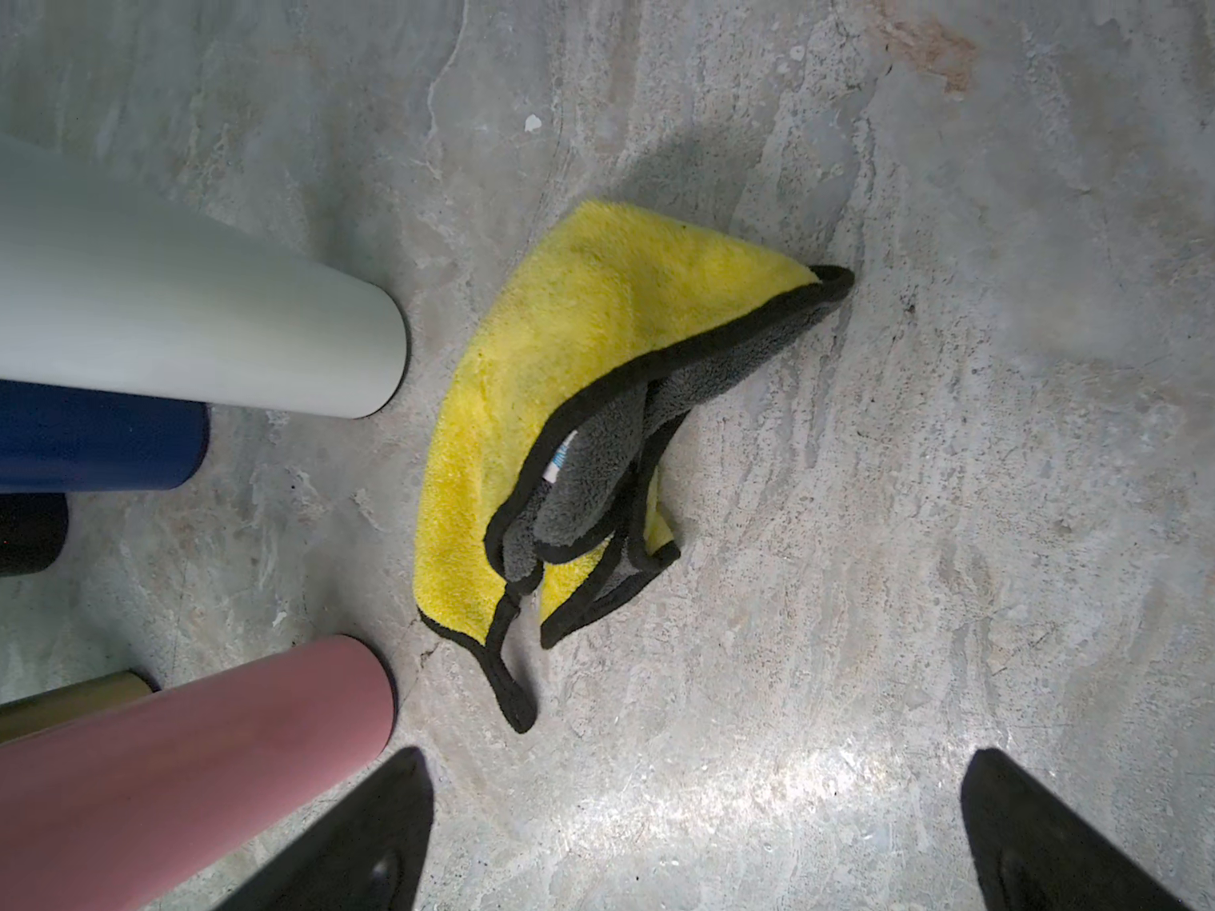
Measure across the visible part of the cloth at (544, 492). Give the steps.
True size ≈ 19.3 cm
Edge pixels: (451, 638), (713, 231)
Size in pixels = √((713 − 451)² + (638 − 231)²) = 484 px
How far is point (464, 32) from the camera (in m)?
0.265
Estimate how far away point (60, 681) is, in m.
0.338
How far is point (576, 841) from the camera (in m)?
0.252
